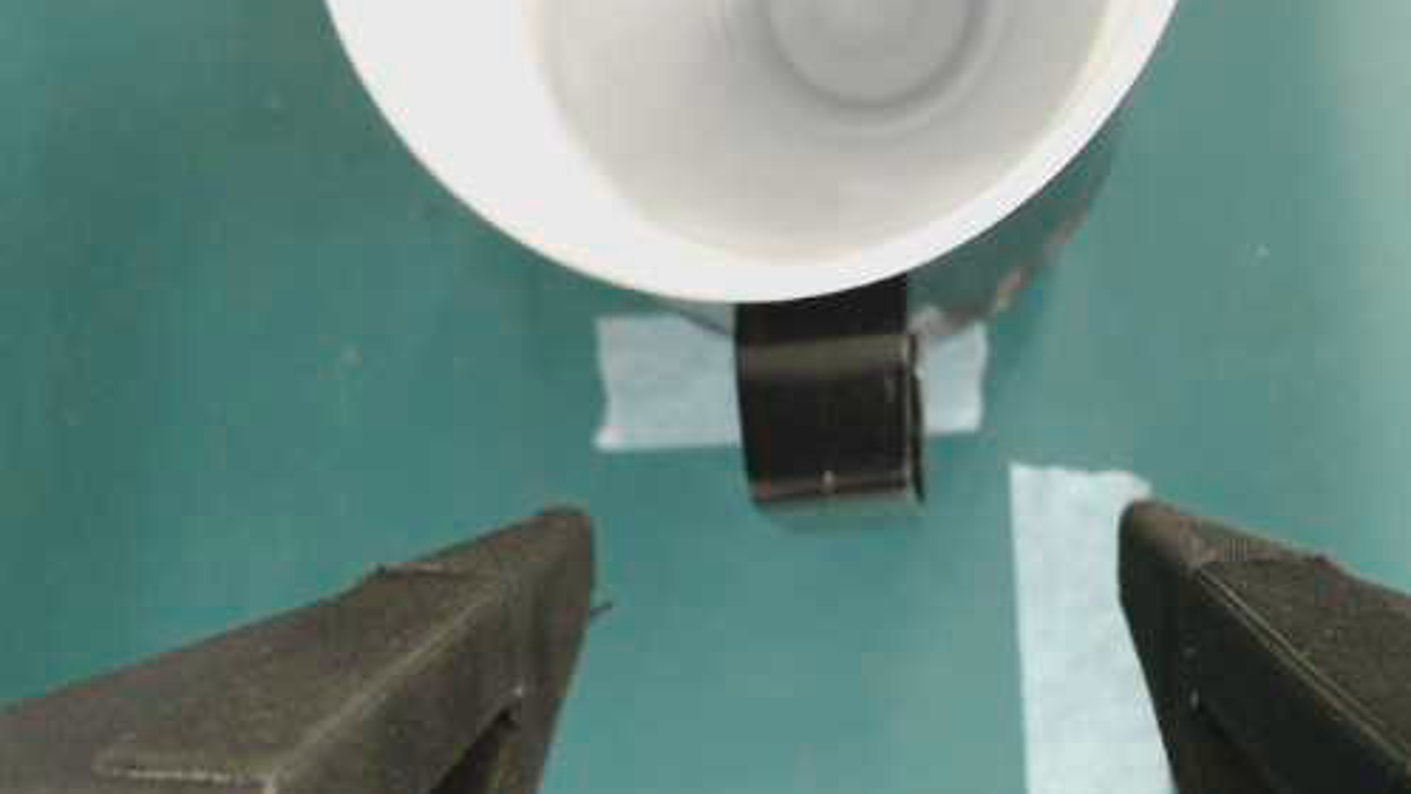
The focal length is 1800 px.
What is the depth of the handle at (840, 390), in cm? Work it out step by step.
True size ≈ 1.8 cm
Opposite edges: (739, 397), (920, 386)
Apparent size = sqrt((920 - 739)^2 + (397 - 386)^2) = 181 px
Depth = focal length * true size / apparent size = 1800 * 1.8 / 181 = 17.9 cm
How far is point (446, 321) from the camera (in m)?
0.239
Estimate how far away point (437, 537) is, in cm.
23.7
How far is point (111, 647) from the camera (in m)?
0.238
